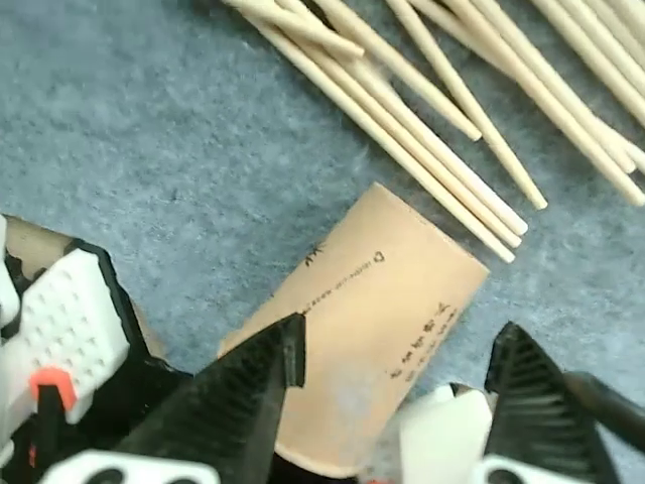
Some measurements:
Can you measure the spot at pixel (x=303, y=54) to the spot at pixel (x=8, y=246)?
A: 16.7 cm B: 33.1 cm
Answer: A
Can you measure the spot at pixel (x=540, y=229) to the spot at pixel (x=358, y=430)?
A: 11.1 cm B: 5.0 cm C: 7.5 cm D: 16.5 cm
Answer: A
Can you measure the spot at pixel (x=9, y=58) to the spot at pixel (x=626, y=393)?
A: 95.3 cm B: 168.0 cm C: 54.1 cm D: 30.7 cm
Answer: D
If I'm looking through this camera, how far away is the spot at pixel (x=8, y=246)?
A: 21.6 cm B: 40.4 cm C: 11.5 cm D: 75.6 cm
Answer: A
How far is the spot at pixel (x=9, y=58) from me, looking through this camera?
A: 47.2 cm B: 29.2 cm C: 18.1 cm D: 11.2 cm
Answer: C
